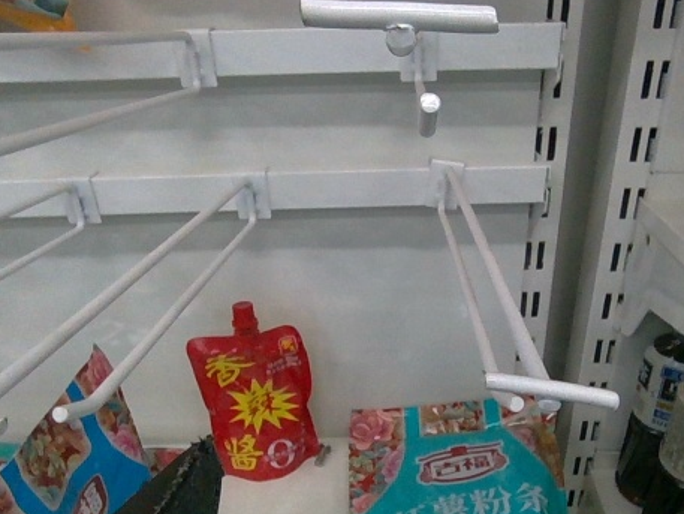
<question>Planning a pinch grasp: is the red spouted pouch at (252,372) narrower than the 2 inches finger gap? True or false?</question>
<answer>false</answer>
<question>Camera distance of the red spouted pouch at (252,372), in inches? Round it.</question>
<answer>approximately 21 inches</answer>
